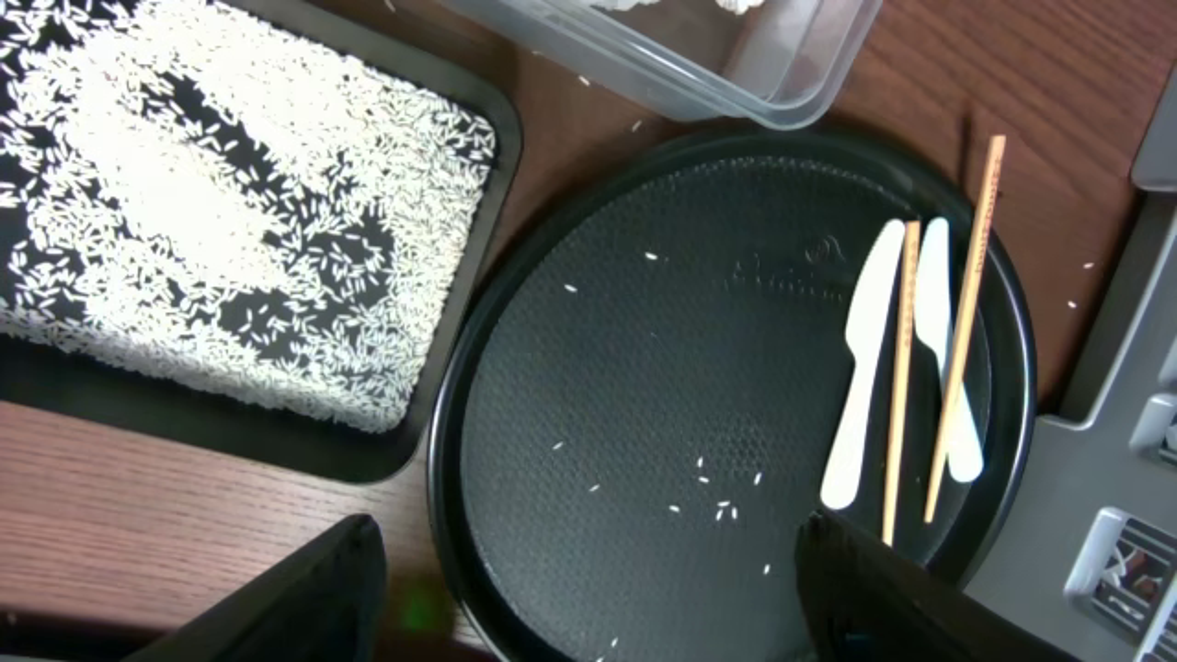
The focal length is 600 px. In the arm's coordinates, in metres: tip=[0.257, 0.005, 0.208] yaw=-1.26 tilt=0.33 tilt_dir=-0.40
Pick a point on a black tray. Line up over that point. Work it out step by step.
Black tray: at (59, 383)
Where the gripper would land: (498, 314)
Gap right in the picture ≈ -0.190 m
Gap up in the picture ≈ -0.025 m
Picture right, in the arm's axes = (cos(yaw), sin(yaw)) = (cos(-1.26), sin(-1.26)) = (0.306, -0.952)
Picture up, in the arm's axes = (-sin(yaw), cos(yaw)) = (0.952, 0.306)
Move = gap right × picture right + gap up × picture up = -0.190 × (0.306, -0.952) + (-0.025) × (0.952, 0.306) = (-0.082, 0.173) m
Target = tip + move = (0.257, 0.005) + (-0.082, 0.173) = (0.175, 0.178) m
Length of the move = √((-0.082)² + 0.173²) = 0.191 m
Lined up already (within 0.02 m)? 0.191 ≥ 0.02, so no
